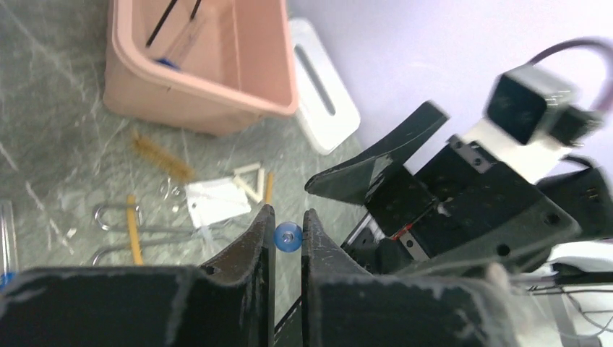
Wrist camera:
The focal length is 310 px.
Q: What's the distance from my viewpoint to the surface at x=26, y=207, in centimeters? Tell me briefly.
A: Looking through the camera, the surface at x=26, y=207 is about 29.8 cm away.
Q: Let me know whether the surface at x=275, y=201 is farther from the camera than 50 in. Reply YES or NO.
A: NO
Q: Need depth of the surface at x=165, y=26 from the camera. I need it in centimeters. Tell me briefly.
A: The camera is separated from the surface at x=165, y=26 by 46.2 cm.
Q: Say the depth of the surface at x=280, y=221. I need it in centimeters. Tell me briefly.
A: Relative to the camera, the surface at x=280, y=221 sits at a depth of 11.9 cm.
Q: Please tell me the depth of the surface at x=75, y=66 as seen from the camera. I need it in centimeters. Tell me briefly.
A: Measured from the camera, the surface at x=75, y=66 is 36.2 cm away.
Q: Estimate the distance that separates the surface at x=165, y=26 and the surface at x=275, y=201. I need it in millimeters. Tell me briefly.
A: A string stretched from the surface at x=165, y=26 to the surface at x=275, y=201 would measure 316 mm.
